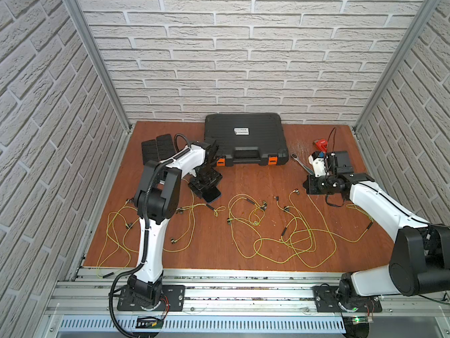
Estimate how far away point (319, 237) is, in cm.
88.5
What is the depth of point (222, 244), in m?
0.867
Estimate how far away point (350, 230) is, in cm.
90.5
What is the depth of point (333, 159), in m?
0.727
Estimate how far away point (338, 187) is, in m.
0.661
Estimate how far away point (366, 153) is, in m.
1.203
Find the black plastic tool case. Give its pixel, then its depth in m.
(256, 136), 1.099 m
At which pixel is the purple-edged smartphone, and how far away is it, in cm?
(149, 153), 111.2 cm
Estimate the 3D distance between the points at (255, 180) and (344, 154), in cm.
41.7
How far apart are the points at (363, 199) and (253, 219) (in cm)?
43.5
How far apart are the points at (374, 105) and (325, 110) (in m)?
0.210
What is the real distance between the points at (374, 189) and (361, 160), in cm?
58.5
